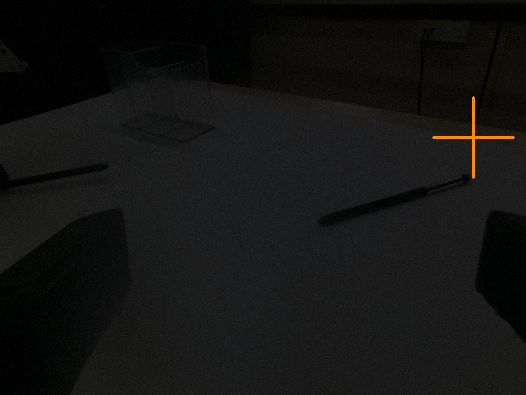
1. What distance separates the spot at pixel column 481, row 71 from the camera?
1278 mm.
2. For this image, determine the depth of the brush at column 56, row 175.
354 mm.
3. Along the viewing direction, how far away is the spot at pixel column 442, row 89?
1371 mm.
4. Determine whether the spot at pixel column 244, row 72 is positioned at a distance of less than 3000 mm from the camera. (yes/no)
Yes.
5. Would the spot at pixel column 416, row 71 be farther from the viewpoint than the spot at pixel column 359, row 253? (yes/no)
Yes.
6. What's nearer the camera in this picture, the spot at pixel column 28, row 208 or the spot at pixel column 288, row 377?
The spot at pixel column 288, row 377.
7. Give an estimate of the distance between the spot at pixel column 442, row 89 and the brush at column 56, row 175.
1417 mm.
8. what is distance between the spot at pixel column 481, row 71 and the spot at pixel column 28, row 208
1462 mm.
